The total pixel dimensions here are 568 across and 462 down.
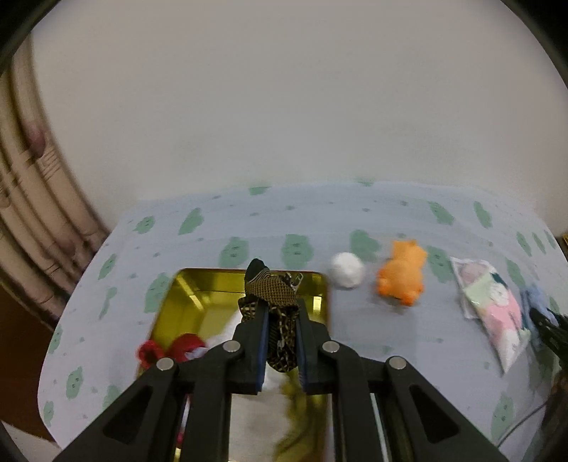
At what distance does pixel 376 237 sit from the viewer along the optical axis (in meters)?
0.302

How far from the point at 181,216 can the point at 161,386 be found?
1.321 feet

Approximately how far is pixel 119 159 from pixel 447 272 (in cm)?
69.4

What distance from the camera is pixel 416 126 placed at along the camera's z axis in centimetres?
28.4

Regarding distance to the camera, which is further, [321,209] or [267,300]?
[321,209]

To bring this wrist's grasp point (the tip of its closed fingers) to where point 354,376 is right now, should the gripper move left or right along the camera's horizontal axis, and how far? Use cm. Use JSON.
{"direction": "right", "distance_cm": 2.3}

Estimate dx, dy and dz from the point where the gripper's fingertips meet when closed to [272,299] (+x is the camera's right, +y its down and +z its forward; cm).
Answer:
(-0.4, -0.8, -2.4)

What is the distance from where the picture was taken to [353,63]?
23.1 cm

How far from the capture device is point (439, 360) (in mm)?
166

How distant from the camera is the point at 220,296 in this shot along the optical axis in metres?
0.263

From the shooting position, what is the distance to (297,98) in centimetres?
29.2

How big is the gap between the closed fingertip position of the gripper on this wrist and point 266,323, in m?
0.038

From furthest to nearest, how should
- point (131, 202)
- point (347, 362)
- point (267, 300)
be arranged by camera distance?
1. point (131, 202)
2. point (267, 300)
3. point (347, 362)

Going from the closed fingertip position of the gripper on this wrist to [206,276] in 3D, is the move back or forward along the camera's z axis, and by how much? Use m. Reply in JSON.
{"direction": "forward", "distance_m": 0.114}

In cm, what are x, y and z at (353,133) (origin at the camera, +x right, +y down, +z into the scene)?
(12.4, -18.9, 32.2)

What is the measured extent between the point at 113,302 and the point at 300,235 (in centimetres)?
32.7

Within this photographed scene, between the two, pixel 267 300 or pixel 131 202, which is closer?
pixel 267 300

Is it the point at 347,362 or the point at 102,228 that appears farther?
the point at 102,228

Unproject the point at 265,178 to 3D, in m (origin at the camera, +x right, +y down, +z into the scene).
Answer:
(-0.030, -0.129, 0.411)

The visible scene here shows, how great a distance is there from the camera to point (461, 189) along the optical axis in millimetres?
340

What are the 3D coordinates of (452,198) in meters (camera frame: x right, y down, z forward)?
(0.349, -0.093, 0.332)

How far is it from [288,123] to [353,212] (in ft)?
0.606

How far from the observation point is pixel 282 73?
26.1cm

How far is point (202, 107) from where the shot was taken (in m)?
0.312

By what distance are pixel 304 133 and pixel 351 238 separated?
0.193 metres

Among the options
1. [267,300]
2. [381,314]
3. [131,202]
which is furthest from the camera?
[131,202]

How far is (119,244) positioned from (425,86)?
0.655 metres
